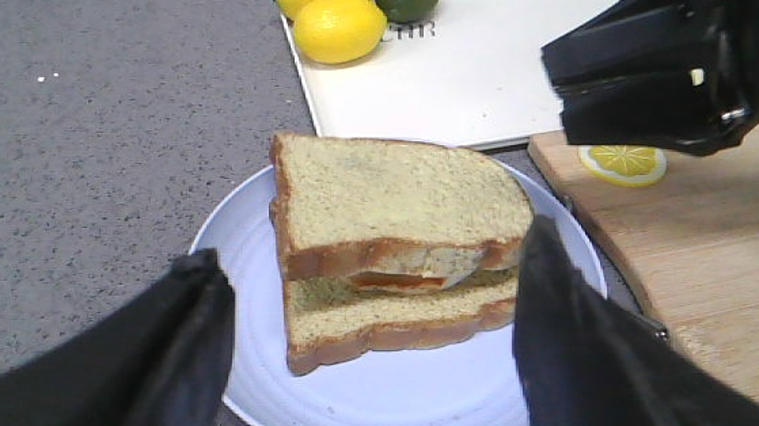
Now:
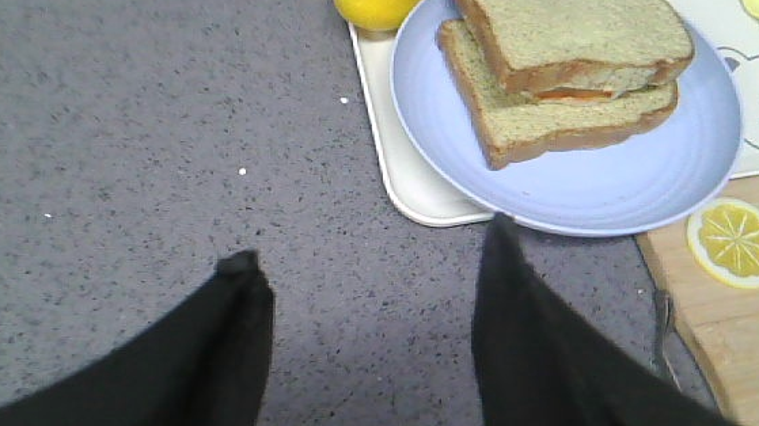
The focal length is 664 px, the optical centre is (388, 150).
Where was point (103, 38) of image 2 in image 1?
[89, 77]
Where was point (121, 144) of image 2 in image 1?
[96, 137]
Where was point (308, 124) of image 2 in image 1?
[258, 120]
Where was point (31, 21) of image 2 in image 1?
[31, 69]
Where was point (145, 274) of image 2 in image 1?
[107, 216]
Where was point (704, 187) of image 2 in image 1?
hidden
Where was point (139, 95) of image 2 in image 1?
[114, 108]
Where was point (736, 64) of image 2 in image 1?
hidden
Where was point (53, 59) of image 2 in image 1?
[45, 89]
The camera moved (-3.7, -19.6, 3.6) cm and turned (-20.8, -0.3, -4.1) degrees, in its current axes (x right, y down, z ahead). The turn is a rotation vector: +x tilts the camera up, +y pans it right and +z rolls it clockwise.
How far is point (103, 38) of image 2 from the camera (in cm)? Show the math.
Same point in image 1: (89, 77)
Lens distortion: small
Corrected for the turn = (89, 77) rotated by (20.8, 0.3, 4.1) degrees = (73, -214)
Shift in y = -214 - 38 = -252 px
Pixels from centre = -214 - 150 = -364 px
Depth = (focal length * move down - pixels from centre * move ahead) / shift = (664 * (-19.6) - (-364) * 3.6) / (-252) = (-13014.4 - (-1310.4)) / (-252) = -11704 / (-252) = 46.4 cm
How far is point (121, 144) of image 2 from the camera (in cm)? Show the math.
Same point in image 1: (96, 137)
Lens distortion: small
Corrected for the turn = (96, 137) rotated by (20.8, 0.3, 4.1) degrees = (87, -140)
Shift in y = -140 - 144 = -284 px
Pixels from centre = -140 - 150 = -290 px
Depth = (focal length * move down - pixels from centre * move ahead) / shift = (664 * (-19.6) - (-290) * 3.6) / (-284) = (-13014.4 - (-1044)) / (-284) = -11970.4 / (-284) = 42.1 cm
